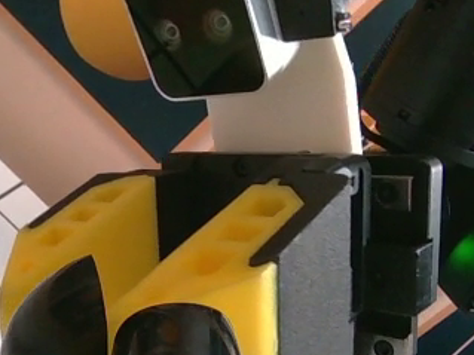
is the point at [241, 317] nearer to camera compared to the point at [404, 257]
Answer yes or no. yes
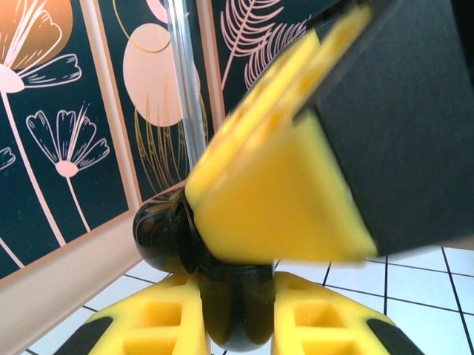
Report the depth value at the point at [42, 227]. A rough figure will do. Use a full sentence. The distance between the camera and the point at [42, 227] comes out to 20 inches.
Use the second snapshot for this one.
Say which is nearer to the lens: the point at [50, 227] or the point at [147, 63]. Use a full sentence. The point at [50, 227] and the point at [147, 63] differ in depth, and the closer of them is the point at [50, 227].
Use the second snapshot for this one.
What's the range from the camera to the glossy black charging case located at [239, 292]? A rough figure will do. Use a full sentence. Seen from the camera, the glossy black charging case located at [239, 292] lies at a depth of 3 inches.
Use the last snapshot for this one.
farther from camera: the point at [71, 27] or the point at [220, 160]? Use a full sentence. Of the point at [71, 27] and the point at [220, 160], the one farther from the camera is the point at [71, 27].
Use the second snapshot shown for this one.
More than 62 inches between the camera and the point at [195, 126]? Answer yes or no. no
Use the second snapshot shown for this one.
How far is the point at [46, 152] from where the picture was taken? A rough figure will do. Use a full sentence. From where the picture was taken, the point at [46, 152] is about 20 inches away.
